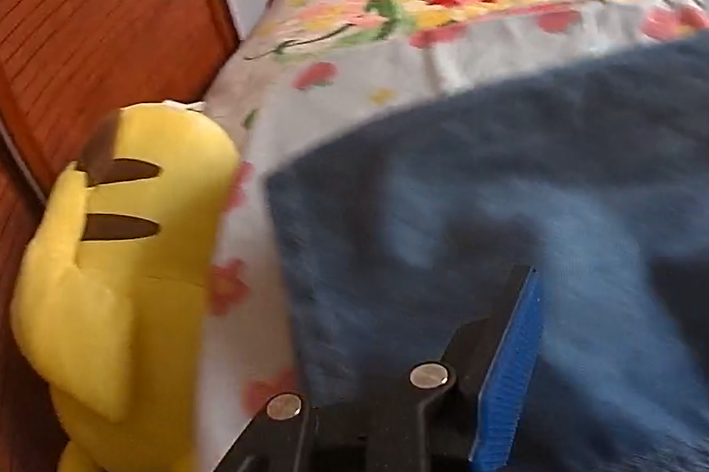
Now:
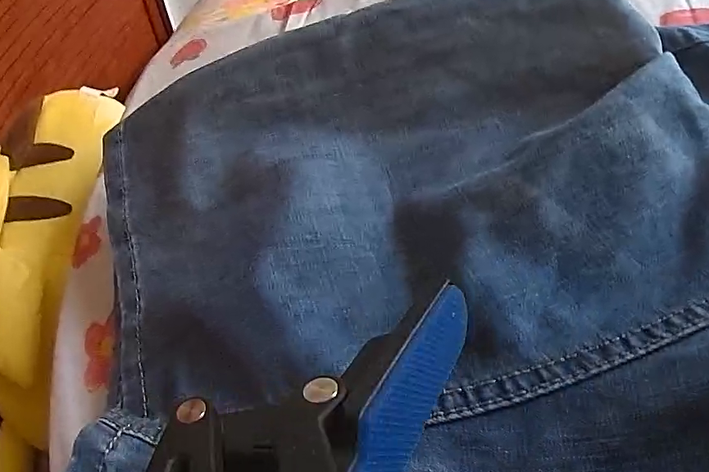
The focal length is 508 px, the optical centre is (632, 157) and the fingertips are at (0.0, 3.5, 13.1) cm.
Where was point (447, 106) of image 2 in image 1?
[673, 162]
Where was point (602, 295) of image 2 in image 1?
out of view
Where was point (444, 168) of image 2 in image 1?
[682, 222]
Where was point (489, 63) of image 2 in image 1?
out of view
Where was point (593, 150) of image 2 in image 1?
out of view
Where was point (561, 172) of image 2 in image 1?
out of view
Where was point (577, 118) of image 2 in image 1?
out of view
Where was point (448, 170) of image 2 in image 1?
[687, 225]
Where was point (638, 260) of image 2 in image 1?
out of view
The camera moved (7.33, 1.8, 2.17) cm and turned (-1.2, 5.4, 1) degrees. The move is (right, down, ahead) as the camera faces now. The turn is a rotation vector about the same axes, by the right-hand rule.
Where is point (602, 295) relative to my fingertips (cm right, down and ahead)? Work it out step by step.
Same point in image 1: out of view, so can't triangulate
Depth ≈ 14.9 cm
Right of the camera ≈ -0.9 cm
Down from the camera ≈ 4.2 cm
Offset = (right, down, depth) − fingertips = (-0.9, 4.2, 14.9) − (0.0, 3.5, 13.1) = (-0.9, 0.7, 1.8) cm
Between the fingers? no
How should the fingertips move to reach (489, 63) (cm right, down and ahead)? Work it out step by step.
Same point in image 1: out of view, so can't triangulate
Depth ≈ 20.1 cm
Right of the camera ≈ -5.9 cm
Down from the camera ≈ -3.9 cm
Offset = (right, down, depth) − fingertips = (-5.9, -3.9, 20.1) − (0.0, 3.5, 13.1) = (-5.9, -7.4, 7.0) cm
Between the fingers? no
